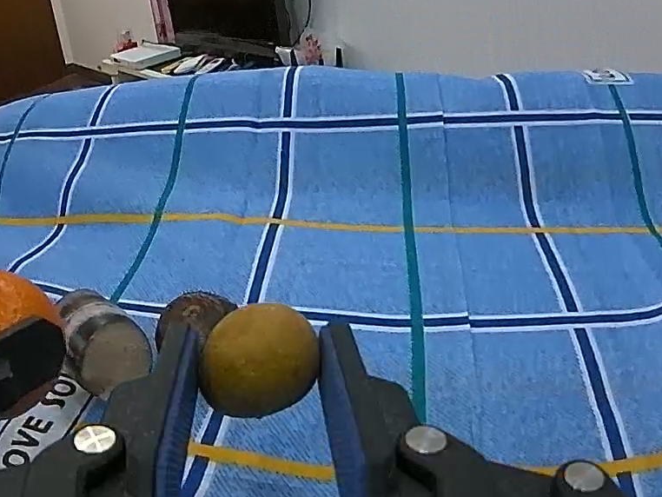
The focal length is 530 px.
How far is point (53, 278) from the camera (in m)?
0.296
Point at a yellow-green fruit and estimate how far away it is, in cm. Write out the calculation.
Pixel: (259, 364)
Edges: (259, 304), (259, 416)
Size in pixels = 416 - 304 = 112 px
Real size ≈ 2.5 cm
Distance from the camera = focal length · real size / size in pixels = 530 · 2.5 / 112 = 11.8 cm
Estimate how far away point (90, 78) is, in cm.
388.0
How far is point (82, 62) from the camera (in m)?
4.038
